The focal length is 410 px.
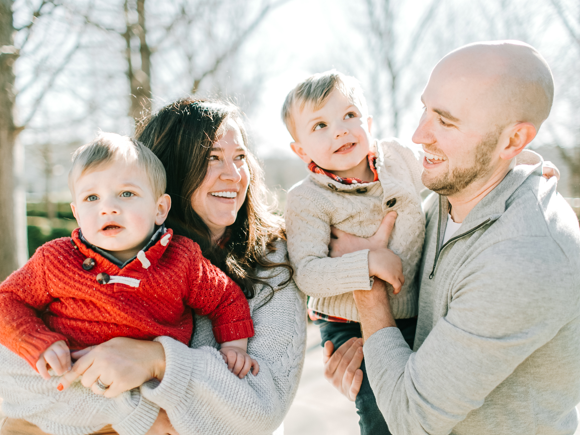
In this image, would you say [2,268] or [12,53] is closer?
[12,53]

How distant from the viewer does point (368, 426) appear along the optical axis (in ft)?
7.32

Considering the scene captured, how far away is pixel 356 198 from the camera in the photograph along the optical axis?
2.36 metres

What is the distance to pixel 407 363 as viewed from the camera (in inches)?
64.9

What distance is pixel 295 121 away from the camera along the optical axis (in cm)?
254

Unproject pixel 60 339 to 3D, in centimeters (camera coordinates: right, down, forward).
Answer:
(-90, 48, 156)

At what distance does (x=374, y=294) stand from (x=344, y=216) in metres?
0.49

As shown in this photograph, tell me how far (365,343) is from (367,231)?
0.68 metres

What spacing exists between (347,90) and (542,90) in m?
1.01

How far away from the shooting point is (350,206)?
2.33m

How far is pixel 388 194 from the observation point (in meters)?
2.26

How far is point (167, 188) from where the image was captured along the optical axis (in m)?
2.15

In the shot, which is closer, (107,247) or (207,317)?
(107,247)

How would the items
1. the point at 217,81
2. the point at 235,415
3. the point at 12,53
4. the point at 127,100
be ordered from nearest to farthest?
the point at 235,415
the point at 12,53
the point at 127,100
the point at 217,81

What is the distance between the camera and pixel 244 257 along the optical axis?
7.19ft

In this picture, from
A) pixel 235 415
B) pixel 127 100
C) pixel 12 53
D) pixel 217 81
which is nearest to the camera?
pixel 235 415

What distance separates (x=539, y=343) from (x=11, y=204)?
688cm

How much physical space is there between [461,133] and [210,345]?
57.6 inches

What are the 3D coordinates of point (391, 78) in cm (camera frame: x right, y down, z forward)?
(271, -373, 1119)

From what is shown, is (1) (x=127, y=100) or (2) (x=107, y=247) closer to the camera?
(2) (x=107, y=247)

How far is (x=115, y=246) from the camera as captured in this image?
5.47 ft

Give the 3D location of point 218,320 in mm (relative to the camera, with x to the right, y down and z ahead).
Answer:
(-333, 478, 1901)

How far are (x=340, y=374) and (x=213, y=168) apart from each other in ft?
4.41
